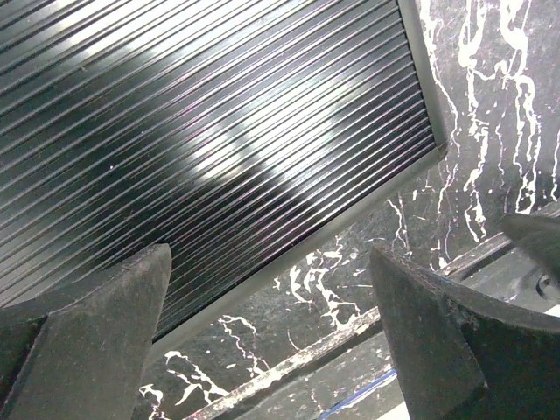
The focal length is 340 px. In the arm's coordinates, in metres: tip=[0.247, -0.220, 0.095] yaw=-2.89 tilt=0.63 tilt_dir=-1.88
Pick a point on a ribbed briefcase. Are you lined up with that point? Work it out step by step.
Ribbed briefcase: pixel (220, 131)
Where the gripper would land if lowered vertically: (256, 239)
Error right in the picture ≈ -0.016 m
Error up in the picture ≈ 0.052 m
Picture right, in the arm's axes = (cos(yaw), sin(yaw)) = (cos(-2.89), sin(-2.89)) = (-0.969, -0.249)
Picture up, in the arm's axes = (-sin(yaw), cos(yaw)) = (0.249, -0.969)
Move = error right × picture right + error up × picture up = -0.016 × (-0.969, -0.249) + 0.052 × (0.249, -0.969) = (0.028, -0.046) m
Goal = tip + move = (0.247, -0.220) + (0.028, -0.046) = (0.275, -0.266) m
Distance to move = √(0.028² + (-0.046)²) = 0.054 m
Lined up (within 0.02 m)? 0.054 ≥ 0.02, so no
